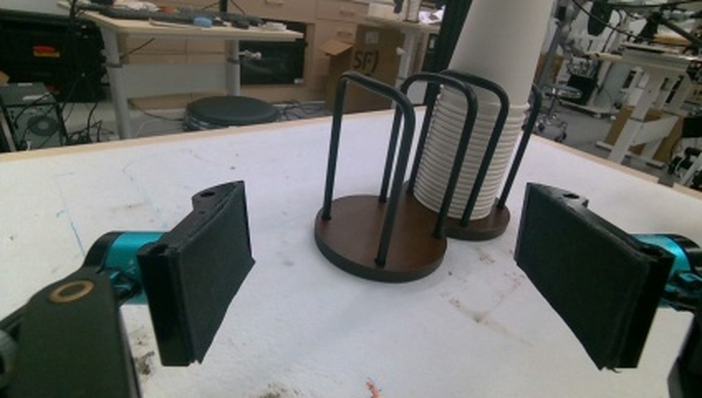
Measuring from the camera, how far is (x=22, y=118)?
1.31 m

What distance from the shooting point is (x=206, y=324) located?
78 mm

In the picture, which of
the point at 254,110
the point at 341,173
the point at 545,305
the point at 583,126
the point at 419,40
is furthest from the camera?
the point at 583,126

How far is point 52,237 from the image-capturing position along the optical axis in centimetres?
24.1

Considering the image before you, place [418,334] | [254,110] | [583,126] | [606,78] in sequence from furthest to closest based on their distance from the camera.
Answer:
[606,78] > [583,126] > [254,110] > [418,334]

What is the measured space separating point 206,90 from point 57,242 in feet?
6.46

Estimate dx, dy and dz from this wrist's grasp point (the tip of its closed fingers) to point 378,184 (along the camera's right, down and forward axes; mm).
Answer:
(21, -21, 282)

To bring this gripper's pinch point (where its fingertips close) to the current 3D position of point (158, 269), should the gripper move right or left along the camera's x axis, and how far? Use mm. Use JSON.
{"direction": "left", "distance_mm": 46}

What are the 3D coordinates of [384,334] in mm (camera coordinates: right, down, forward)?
(21, 80, 209)

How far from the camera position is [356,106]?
2754 millimetres

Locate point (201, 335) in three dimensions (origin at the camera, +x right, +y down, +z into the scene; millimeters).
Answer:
(-31, 29, 75)

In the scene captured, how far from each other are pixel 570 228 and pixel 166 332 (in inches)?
3.59

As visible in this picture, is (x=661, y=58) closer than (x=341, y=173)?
No

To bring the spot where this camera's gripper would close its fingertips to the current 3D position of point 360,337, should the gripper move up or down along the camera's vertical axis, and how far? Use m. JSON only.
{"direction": "down", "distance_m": 0.073}

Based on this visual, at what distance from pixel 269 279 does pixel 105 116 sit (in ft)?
7.56

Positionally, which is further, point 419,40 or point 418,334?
point 419,40

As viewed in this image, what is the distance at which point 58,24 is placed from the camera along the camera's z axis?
6.713 feet

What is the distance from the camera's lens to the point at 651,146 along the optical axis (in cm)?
316.2

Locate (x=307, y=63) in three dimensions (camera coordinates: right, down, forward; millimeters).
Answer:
(-346, -1092, 2923)

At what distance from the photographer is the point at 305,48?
2.85 m

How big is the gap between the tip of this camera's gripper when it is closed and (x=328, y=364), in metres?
0.11

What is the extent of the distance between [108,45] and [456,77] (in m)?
1.73

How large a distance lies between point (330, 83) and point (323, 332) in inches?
116.01

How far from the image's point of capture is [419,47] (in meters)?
2.55

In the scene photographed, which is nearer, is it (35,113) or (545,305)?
(545,305)

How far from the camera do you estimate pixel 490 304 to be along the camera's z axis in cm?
24.4

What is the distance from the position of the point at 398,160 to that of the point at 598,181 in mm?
442
